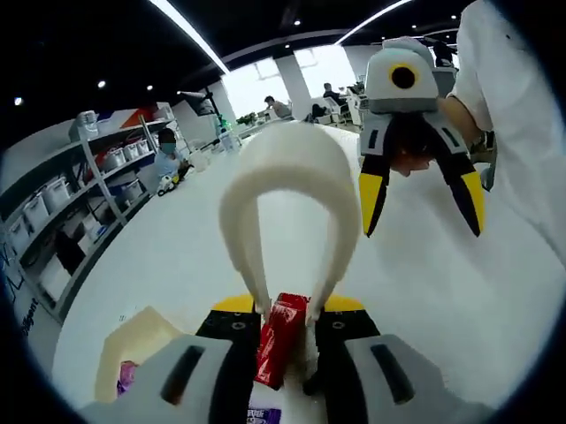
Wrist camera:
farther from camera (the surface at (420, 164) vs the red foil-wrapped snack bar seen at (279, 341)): The surface at (420, 164).
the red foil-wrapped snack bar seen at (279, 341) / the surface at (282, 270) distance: 8.6 centimetres.
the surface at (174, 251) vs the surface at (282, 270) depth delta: 11.3 centimetres.
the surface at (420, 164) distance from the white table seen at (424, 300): 14.4 centimetres.
